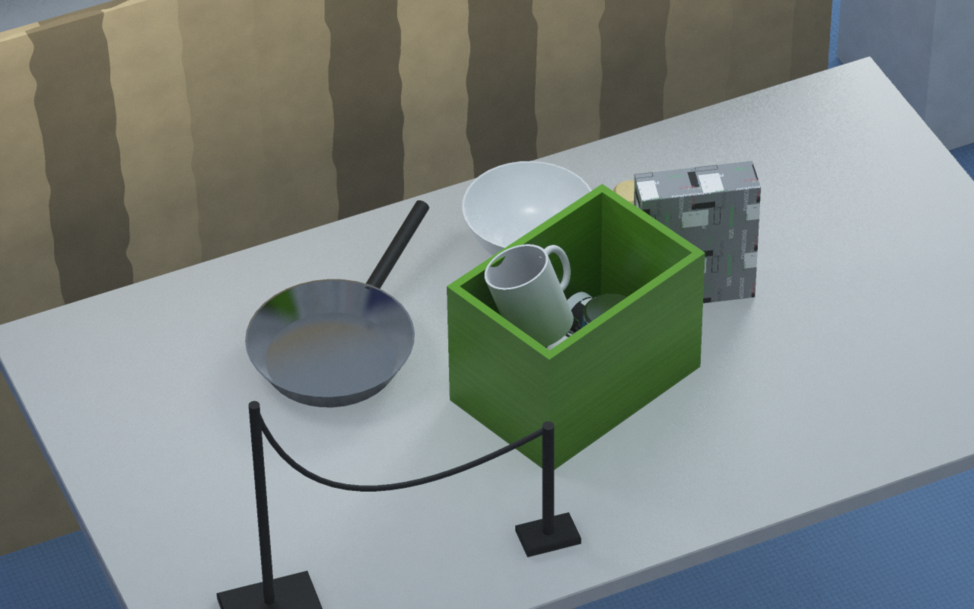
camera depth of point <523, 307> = 495 centimeters
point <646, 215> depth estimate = 506 centimeters
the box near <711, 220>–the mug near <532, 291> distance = 34 centimeters
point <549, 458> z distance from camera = 480 centimeters
